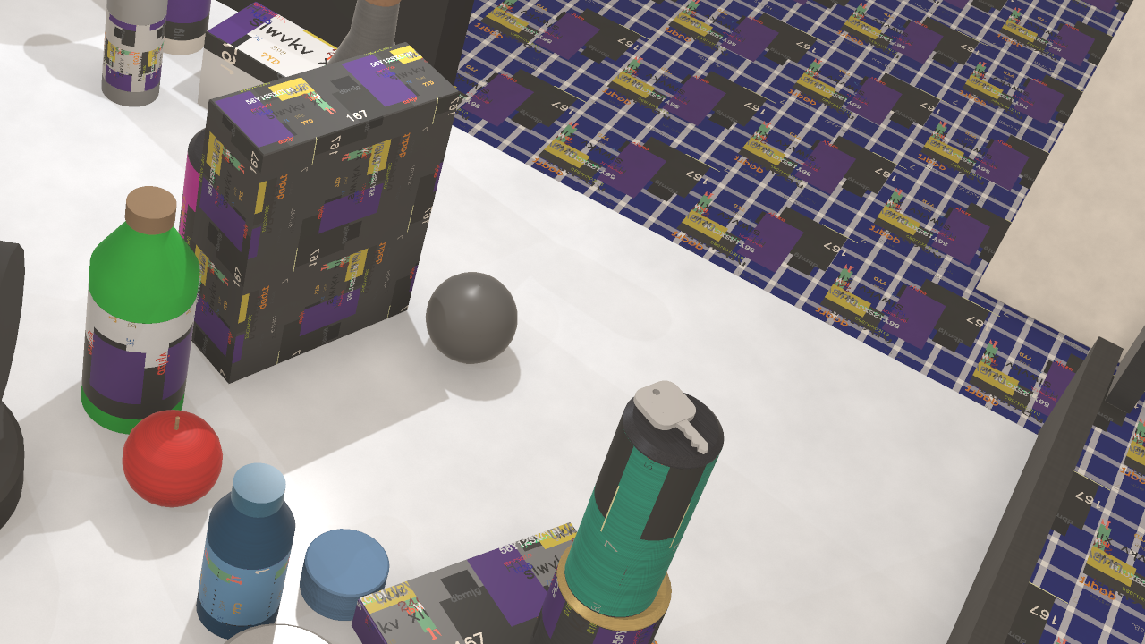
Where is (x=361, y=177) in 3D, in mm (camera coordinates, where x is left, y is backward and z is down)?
(139, -1144, -95)

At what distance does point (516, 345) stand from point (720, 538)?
216 mm

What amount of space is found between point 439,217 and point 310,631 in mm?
440

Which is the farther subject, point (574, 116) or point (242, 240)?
point (574, 116)

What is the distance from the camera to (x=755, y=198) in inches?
112.09

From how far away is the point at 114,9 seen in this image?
1326mm

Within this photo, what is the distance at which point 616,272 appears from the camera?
1382 mm

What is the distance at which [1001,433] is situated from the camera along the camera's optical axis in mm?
1355

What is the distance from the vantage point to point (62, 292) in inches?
48.15

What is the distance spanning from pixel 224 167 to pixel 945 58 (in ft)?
7.965

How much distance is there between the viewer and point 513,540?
1.161 m

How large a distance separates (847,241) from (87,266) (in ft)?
5.800

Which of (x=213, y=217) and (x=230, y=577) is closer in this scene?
(x=230, y=577)

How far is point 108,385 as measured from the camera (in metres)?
1.118

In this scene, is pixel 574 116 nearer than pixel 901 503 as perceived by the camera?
No

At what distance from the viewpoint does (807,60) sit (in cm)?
318.3

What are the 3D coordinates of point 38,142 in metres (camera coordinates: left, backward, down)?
(0.409, -1.328, -0.138)

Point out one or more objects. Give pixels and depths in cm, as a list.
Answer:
- key (669,410): 86.9 cm
- bottle (246,553): 99.6 cm
